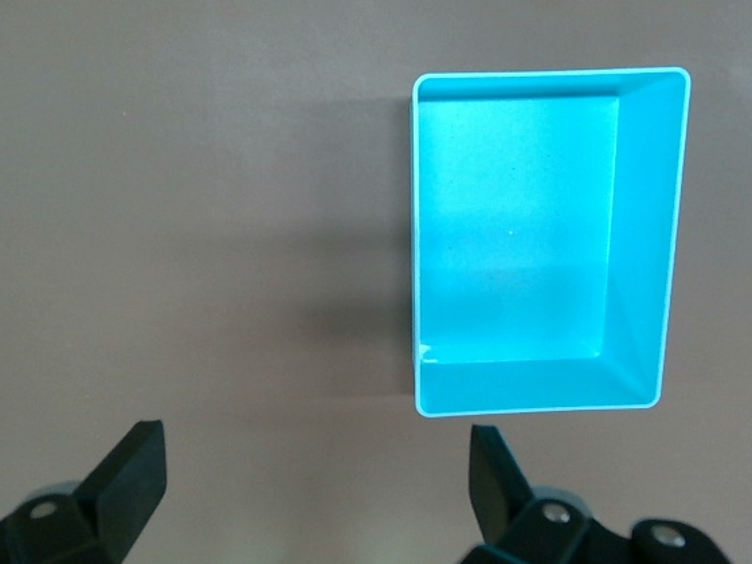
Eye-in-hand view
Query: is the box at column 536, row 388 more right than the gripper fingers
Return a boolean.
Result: true
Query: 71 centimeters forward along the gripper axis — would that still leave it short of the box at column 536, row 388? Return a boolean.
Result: false
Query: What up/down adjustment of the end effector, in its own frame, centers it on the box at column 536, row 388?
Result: down by 12.8 centimeters
